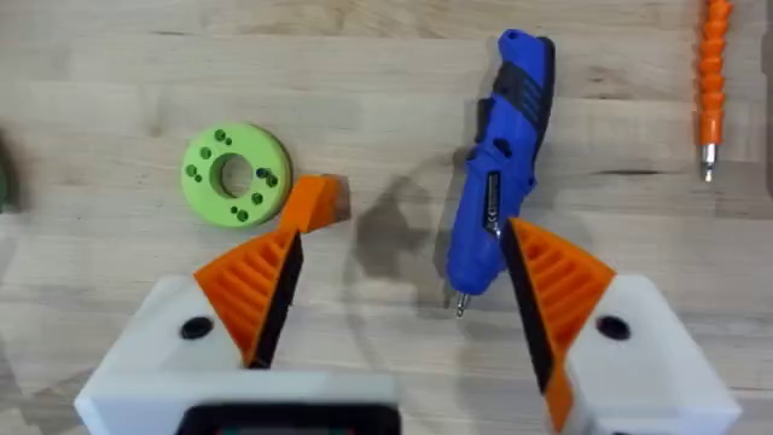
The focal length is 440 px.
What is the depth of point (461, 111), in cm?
36.8
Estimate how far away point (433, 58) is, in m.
0.368
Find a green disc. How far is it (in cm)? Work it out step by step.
Location: (226, 140)
Endpoints: (181, 175), (290, 175)
Apparent size = 290 − 181 = 109 px
Real size ≈ 9.1 cm
Depth = focal length × real size ÷ apparent size = 440 × 9.1 ÷ 109 = 36.7 cm
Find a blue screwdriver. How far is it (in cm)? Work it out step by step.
Location: (513, 112)
Endpoints: (475, 296), (529, 35)
Apparent size = √((529 − 475)² + (296 − 35)²) = 267 px
Real size ≈ 19.9 cm
Depth = focal length × real size ÷ apparent size = 440 × 19.9 ÷ 267 = 32.8 cm
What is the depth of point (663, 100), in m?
0.355
